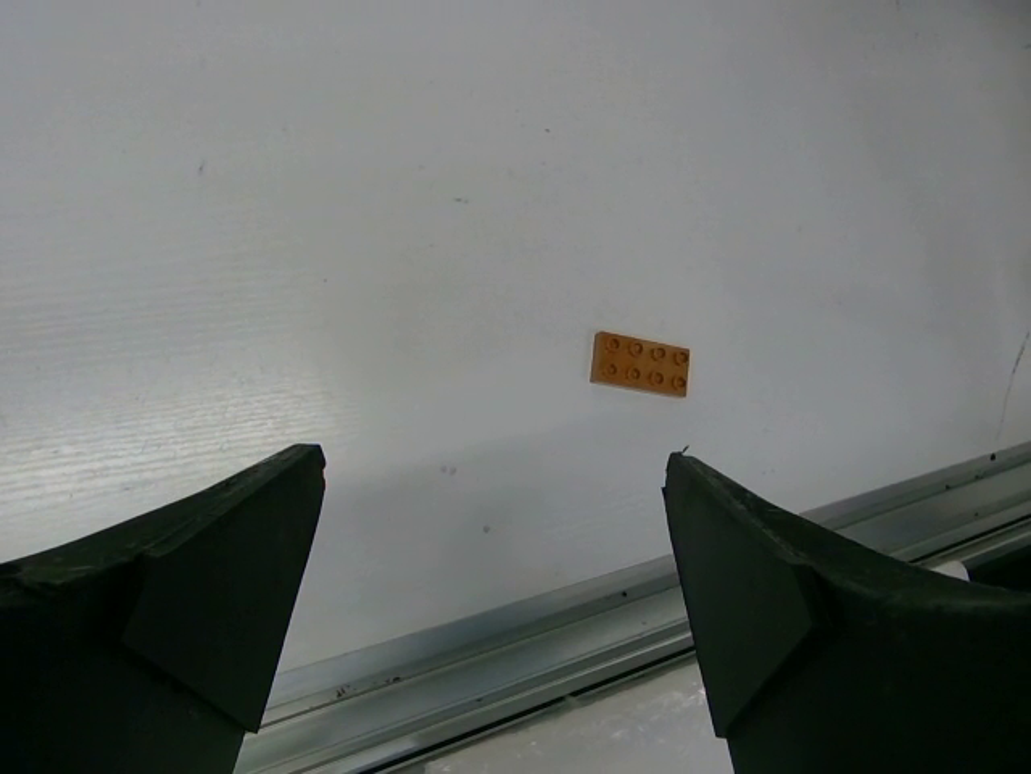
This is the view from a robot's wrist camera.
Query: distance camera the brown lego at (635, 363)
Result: 39.6 cm
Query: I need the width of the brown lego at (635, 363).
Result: 3.2 cm
